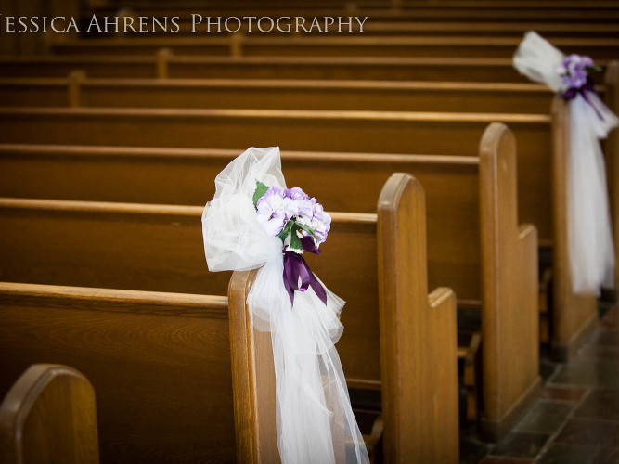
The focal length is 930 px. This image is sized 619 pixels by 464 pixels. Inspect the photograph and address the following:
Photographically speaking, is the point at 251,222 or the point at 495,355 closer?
the point at 251,222

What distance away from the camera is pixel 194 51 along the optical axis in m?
6.28

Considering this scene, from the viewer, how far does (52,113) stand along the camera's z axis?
422 centimetres

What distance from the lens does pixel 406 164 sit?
321 centimetres

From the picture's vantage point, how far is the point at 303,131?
3949mm

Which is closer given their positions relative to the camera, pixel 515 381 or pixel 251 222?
pixel 251 222

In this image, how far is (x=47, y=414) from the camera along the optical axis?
1286mm

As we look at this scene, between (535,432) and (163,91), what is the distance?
2.59 meters

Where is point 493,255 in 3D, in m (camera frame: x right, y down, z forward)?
(0.62, 0.08, 3.12)

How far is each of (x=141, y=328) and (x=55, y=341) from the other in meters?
0.22

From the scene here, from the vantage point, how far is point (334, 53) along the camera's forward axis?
5833 mm

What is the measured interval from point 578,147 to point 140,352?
2346 mm

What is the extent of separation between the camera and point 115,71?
566cm

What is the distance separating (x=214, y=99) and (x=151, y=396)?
9.03 ft

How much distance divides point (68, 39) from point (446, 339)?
502 cm

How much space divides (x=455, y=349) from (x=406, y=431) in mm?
423

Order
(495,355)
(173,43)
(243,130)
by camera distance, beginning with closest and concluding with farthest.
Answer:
1. (495,355)
2. (243,130)
3. (173,43)

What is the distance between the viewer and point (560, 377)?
3727 mm

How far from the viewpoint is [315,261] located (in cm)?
270

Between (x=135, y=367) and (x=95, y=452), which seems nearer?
(x=95, y=452)

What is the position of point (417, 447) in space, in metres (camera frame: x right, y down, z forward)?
(0.31, 0.62, 2.66)

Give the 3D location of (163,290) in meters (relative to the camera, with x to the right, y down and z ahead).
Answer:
(-0.45, 0.18, 2.84)

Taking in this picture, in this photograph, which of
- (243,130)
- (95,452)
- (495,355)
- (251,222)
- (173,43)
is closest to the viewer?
(95,452)
